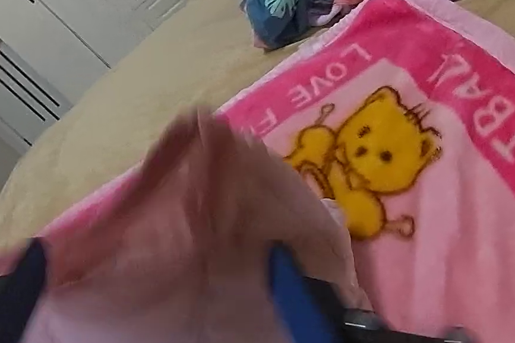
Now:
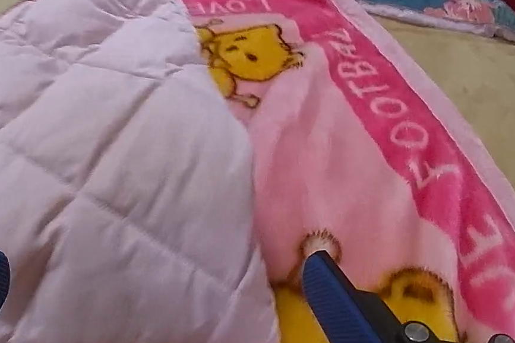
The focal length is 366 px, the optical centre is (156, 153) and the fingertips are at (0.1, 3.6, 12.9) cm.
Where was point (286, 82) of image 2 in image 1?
[433, 187]
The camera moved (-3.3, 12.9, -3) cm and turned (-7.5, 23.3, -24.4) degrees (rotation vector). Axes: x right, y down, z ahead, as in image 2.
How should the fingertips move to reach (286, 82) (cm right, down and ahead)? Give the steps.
In image 1: (433, 187)
Lens distortion: too large to triangulate
Depth ≈ 33.3 cm
Right of the camera ≈ 12.6 cm
Down from the camera ≈ -6.9 cm
Offset = (right, down, depth) − fingertips = (12.6, -6.9, 33.3) − (0.1, 3.6, 12.9) = (12.5, -10.5, 20.4) cm
Between the fingers? no
